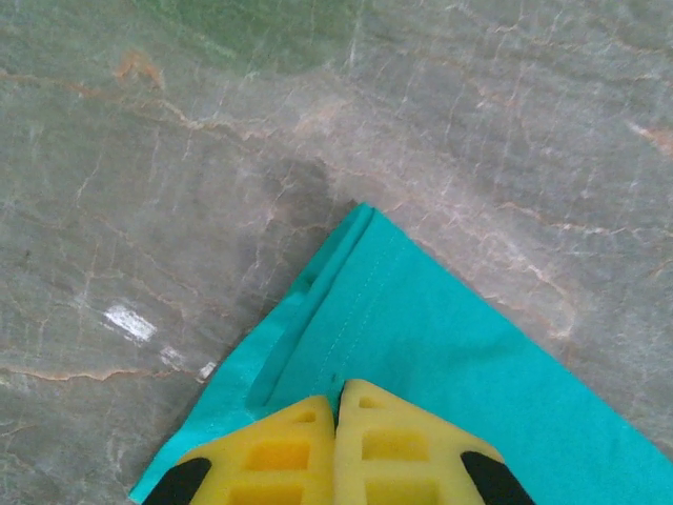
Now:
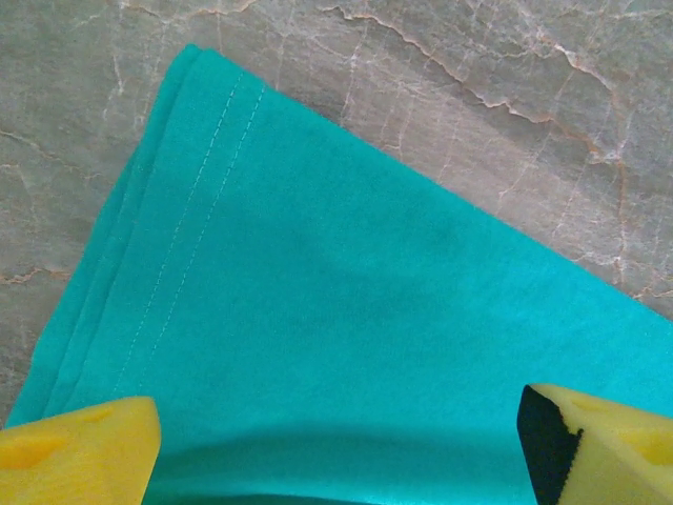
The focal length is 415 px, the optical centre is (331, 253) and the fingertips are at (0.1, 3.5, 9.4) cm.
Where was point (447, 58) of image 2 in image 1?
[461, 266]
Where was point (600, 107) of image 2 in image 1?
[556, 304]
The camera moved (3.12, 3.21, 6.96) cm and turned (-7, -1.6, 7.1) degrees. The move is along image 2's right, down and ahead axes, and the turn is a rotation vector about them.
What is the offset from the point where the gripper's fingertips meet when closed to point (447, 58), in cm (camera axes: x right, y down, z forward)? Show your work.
Same point in image 1: (461, 266)
Lens distortion: small
With the camera's turn undone = (461, 266) rotated by (7, 1.6, -7.1) degrees = (472, 198)
Parallax in y = 198 − 58 = 140 px
Pixels from centre = 198 − 253 = -55 px
Depth = (focal length × move down − pixels from centre × move ahead) ÷ parallax = (415 × 3.21 − (-55) × 6.96) ÷ 140 = (1332.15 − (-382.8)) ÷ 140 = 1714.95 ÷ 140 = 12.2 cm
Right of the camera = (x − centre x) × depth ÷ focal length = (447 − 331) × 12.2 ÷ 415 = 3.4 cm
Down from the camera = (y − centre y) × depth ÷ focal length = (58 − 253) × 12.2 ÷ 415 = -5.7 cm
Offset = (right, down, depth) − fingertips = (3.4, -5.7, 12.2) − (0.1, 3.5, 9.4) = (3.3, -9.2, 2.8) cm
Would the fingertips close on that exact spot? no
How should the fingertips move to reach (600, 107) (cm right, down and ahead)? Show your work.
Same point in image 1: (556, 304)
Lens distortion: small
With the camera's turn undone = (556, 304) rotated by (7, 1.6, -7.1) degrees = (572, 224)
Parallax in y = 224 − 107 = 117 px
Pixels from centre = 224 − 253 = -29 px
Depth = (focal length × move down − pixels from centre × move ahead) ÷ parallax = (415 × 3.21 − (-29) × 6.96) ÷ 117 = (1332.15 − (-201.84)) ÷ 117 = 1533.99 ÷ 117 = 13.1 cm
Right of the camera = (x − centre x) × depth ÷ focal length = (600 − 331) × 13.1 ÷ 415 = 8.5 cm
Down from the camera = (y − centre y) × depth ÷ focal length = (107 − 253) × 13.1 ÷ 415 = -4.6 cm
Offset = (right, down, depth) − fingertips = (8.5, -4.6, 13.1) − (0.1, 3.5, 9.4) = (8.4, -8.1, 3.7) cm
Would the fingertips close on that exact spot? no
